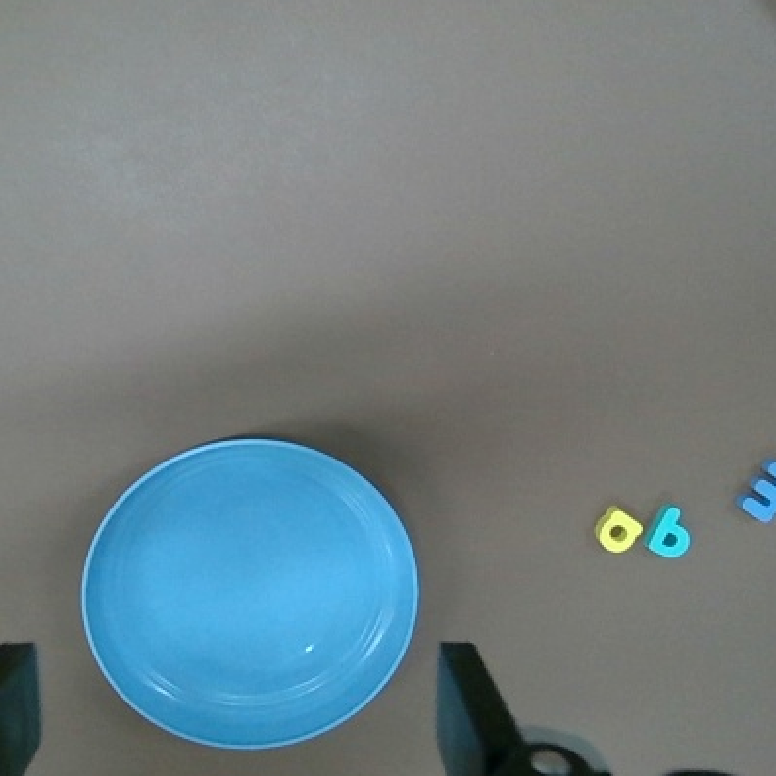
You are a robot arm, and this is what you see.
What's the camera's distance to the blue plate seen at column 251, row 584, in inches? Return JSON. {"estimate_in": 18.3}
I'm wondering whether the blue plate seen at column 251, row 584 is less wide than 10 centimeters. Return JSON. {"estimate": false}
